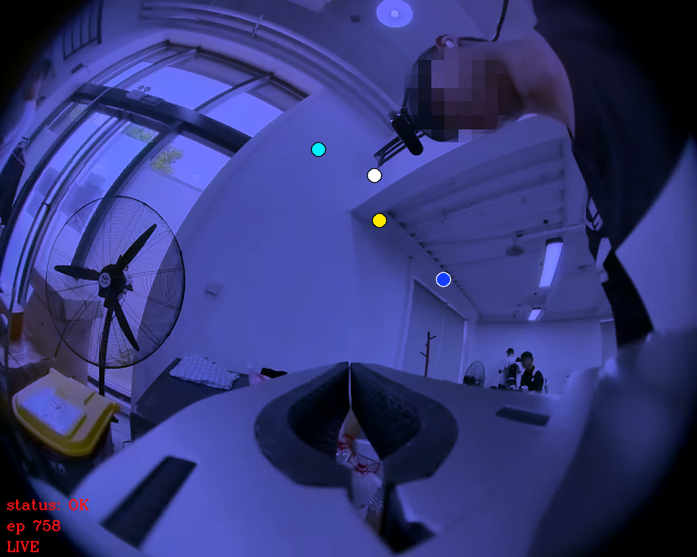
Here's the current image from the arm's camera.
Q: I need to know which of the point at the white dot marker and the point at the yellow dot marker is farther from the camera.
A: the point at the yellow dot marker
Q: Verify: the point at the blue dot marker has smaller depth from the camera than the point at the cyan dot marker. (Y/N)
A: N
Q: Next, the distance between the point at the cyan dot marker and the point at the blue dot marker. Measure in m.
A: 3.07 meters
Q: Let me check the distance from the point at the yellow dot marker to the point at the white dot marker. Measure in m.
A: 0.55 meters
